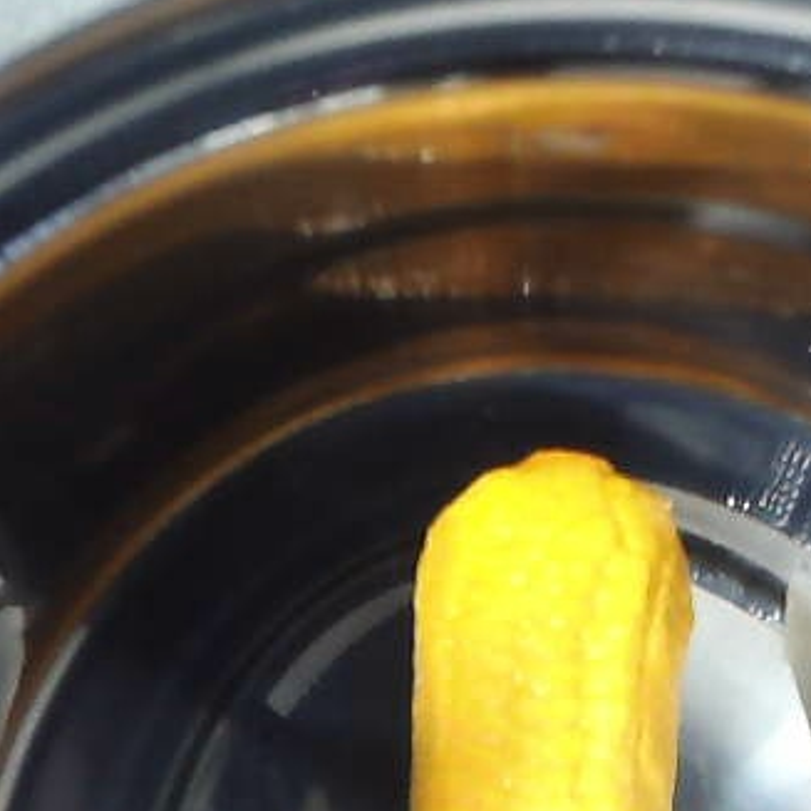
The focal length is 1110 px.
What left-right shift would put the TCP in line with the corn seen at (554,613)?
right by 2.0 centimeters

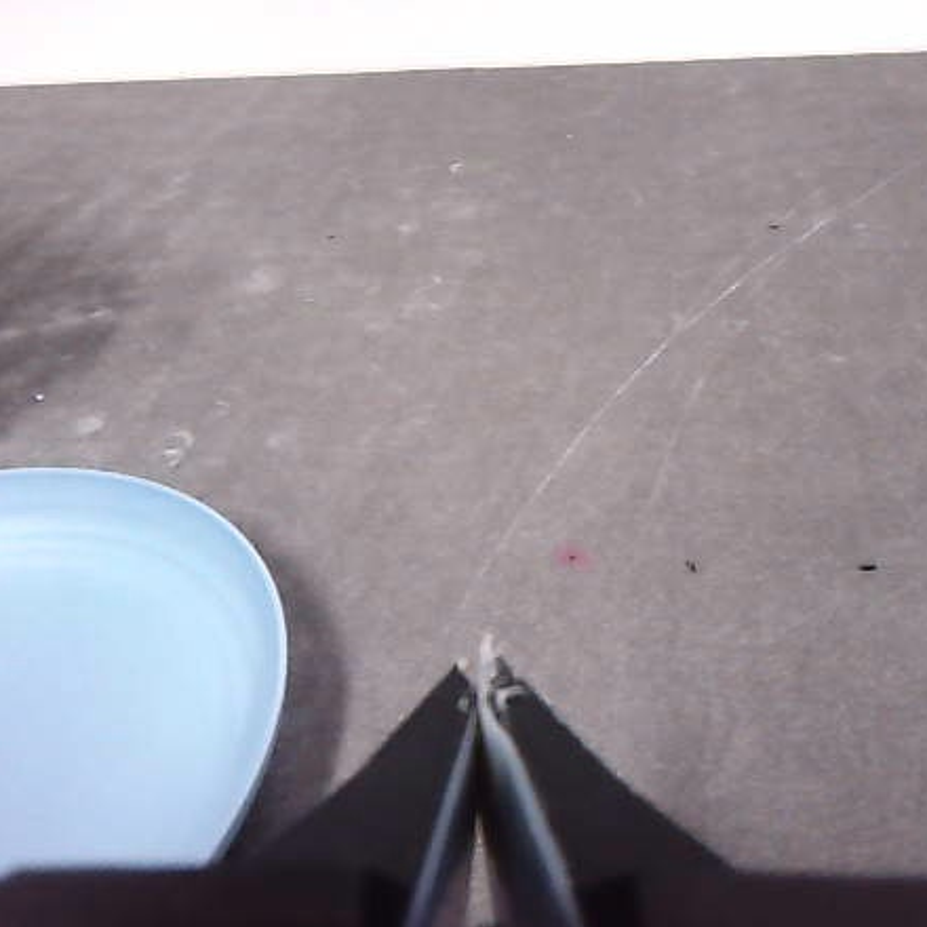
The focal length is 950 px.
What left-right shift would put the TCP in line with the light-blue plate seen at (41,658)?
left by 12.7 centimeters

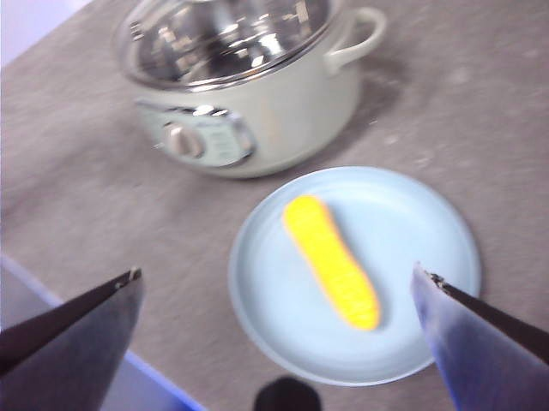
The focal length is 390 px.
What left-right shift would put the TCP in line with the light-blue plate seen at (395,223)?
right by 10.7 centimeters

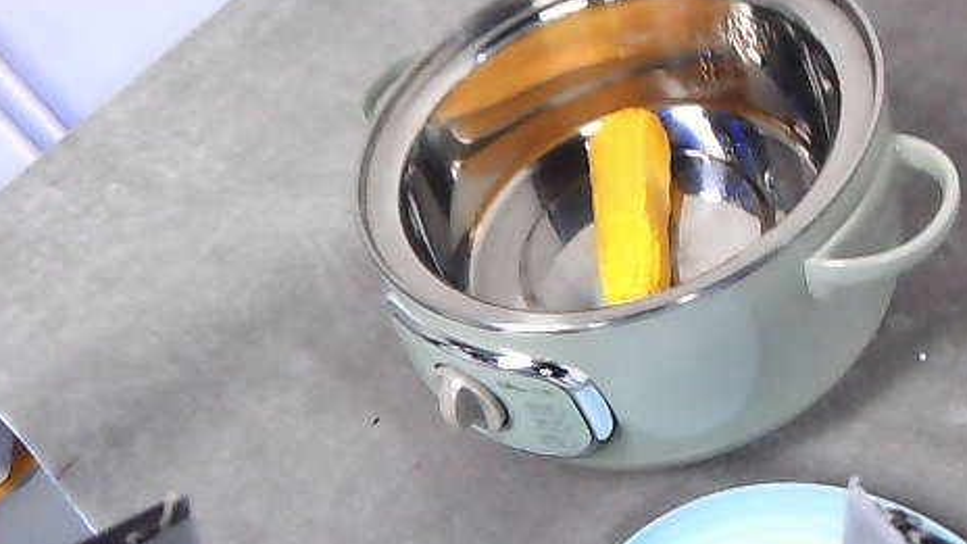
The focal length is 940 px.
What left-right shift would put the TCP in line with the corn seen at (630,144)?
right by 5.1 centimeters

